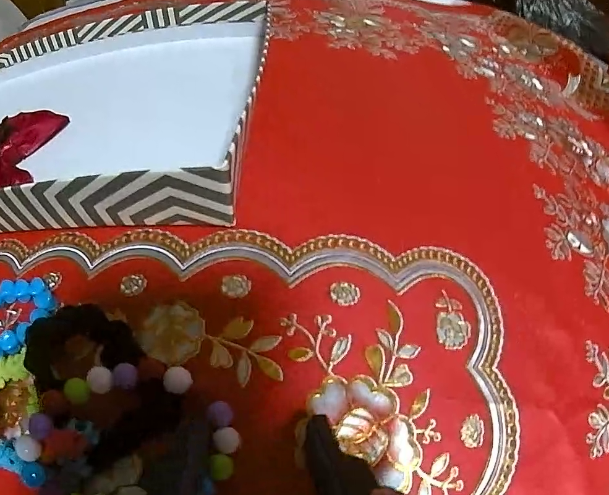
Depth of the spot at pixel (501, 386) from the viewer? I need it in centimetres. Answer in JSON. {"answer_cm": 13.3}
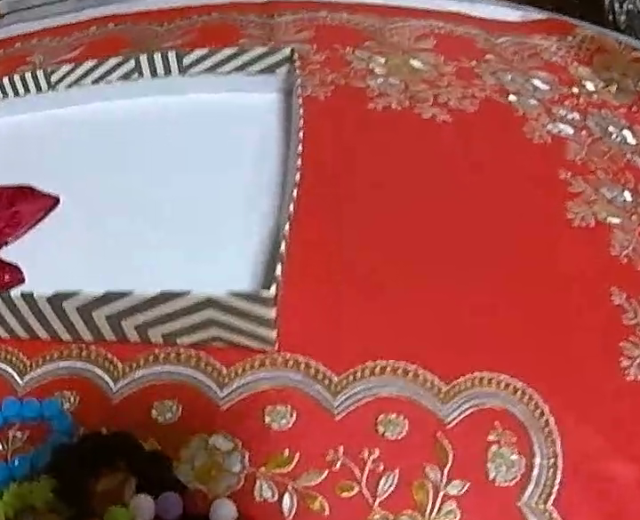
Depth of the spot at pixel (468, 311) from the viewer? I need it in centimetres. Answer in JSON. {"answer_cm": 24.7}
